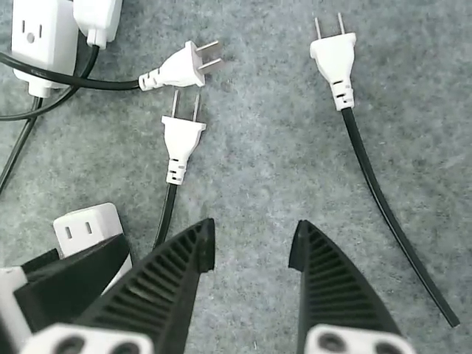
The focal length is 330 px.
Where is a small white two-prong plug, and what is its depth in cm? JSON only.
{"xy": [332, 53], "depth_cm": 17.8}
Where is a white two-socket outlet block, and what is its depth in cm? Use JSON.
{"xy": [45, 31], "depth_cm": 18.2}
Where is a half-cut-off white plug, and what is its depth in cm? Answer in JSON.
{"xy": [184, 69], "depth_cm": 18.4}
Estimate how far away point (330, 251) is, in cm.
10.9
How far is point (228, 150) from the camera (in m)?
0.197
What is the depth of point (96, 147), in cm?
20.6
